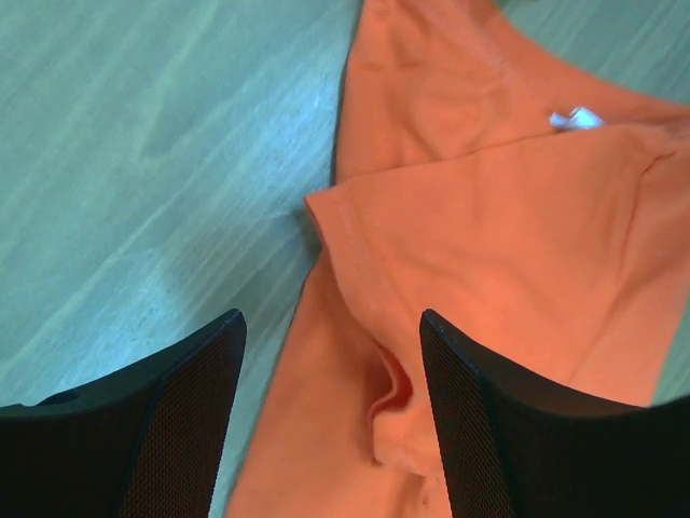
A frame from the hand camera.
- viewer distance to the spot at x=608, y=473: 0.047 meters.
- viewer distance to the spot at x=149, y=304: 0.182 meters.
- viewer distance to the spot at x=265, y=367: 0.198 meters.
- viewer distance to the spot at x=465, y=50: 0.188 meters.
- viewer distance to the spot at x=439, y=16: 0.183 meters.
